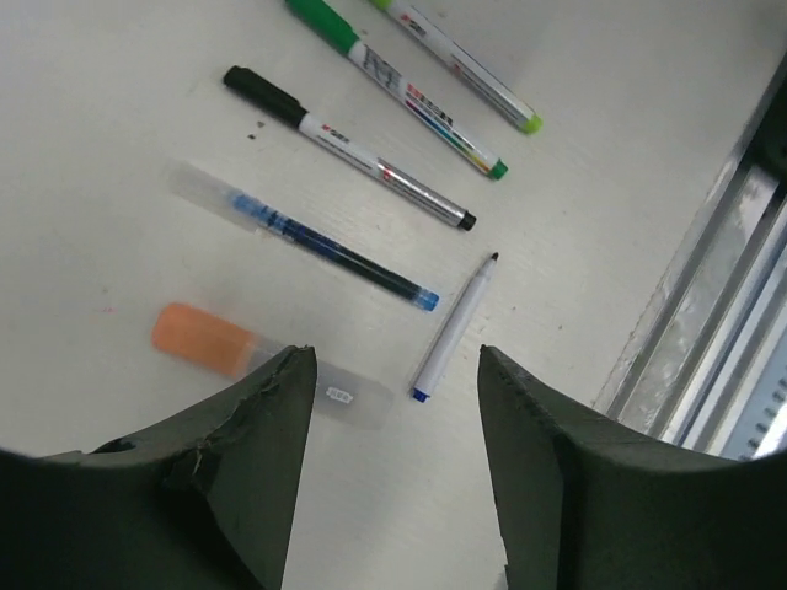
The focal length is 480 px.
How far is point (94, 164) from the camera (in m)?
0.227
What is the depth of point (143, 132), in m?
0.230
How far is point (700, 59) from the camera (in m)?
0.277
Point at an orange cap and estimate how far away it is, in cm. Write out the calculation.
Location: (187, 332)
Edges: (157, 321), (250, 357)
Size in pixels = √((250 − 157)² + (357 − 321)²) = 100 px
True size ≈ 4.4 cm
Depth = focal length × true size ÷ size in pixels = 480 × 4.4 ÷ 100 = 21.1 cm
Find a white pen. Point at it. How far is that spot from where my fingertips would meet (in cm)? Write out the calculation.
Where the fingertips would meet: pixel (394, 358), depth ≈ 14.9 cm
White pen: pixel (440, 353), depth ≈ 25.4 cm
Forward = object depth − fingertip depth = 25.4 − 14.9 = 10.5 cm
Right of the fingertips ≈ 2.4 cm
Down from the fingertips ≈ 1.0 cm
Straight-line distance = √(forward² + right² + down²) = √(10.5² + 2.4² + 1.0²) = 10.8 cm
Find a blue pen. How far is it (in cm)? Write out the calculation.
Location: (194, 184)
Edges: (170, 172), (434, 307)
Size in pixels = √((434 − 170)² + (307 − 172)²) = 297 px
True size ≈ 14.5 cm
Depth = focal length × true size ÷ size in pixels = 480 × 14.5 ÷ 297 = 23.4 cm
